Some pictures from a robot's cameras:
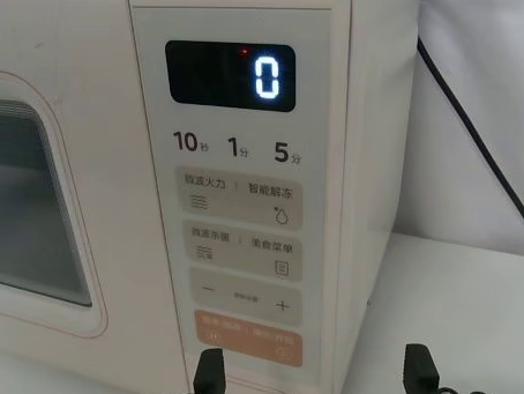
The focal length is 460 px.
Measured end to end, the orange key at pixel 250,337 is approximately 59 mm.
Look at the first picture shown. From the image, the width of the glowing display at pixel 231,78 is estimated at 23 mm.
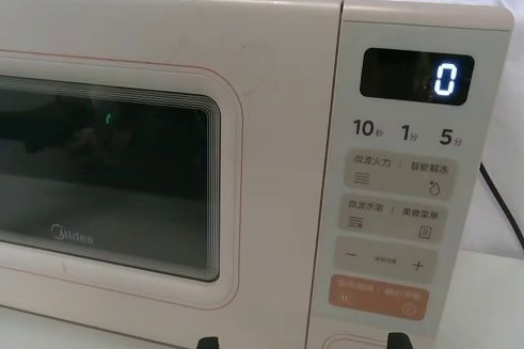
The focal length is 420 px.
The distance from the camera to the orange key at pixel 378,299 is 262 mm.
